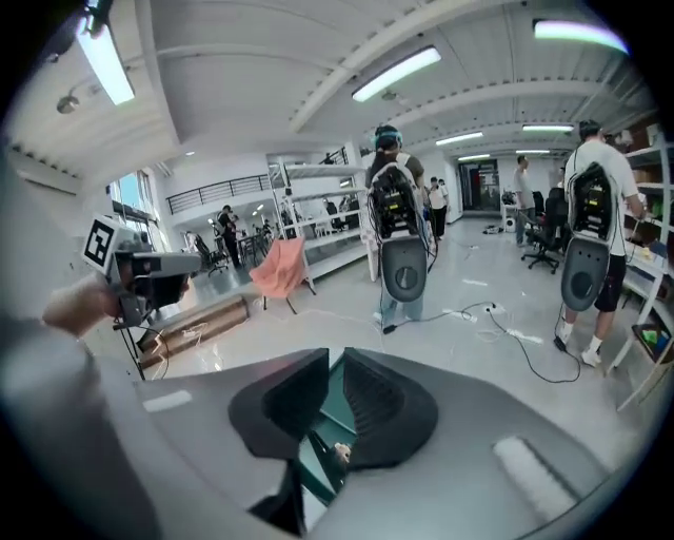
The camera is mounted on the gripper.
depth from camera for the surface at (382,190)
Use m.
0.83
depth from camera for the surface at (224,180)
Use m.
5.56
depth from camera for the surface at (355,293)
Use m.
2.14
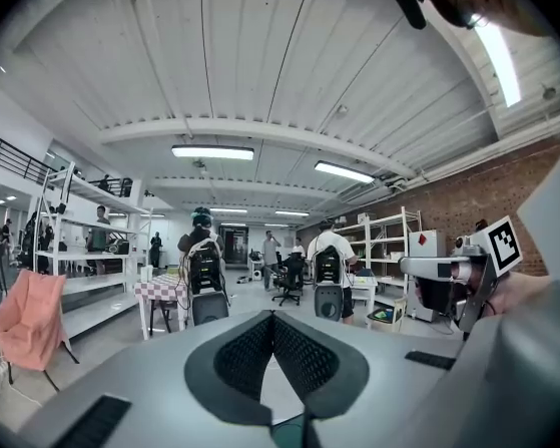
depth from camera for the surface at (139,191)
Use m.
2.53
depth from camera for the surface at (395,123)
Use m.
1.62
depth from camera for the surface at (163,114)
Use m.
1.46
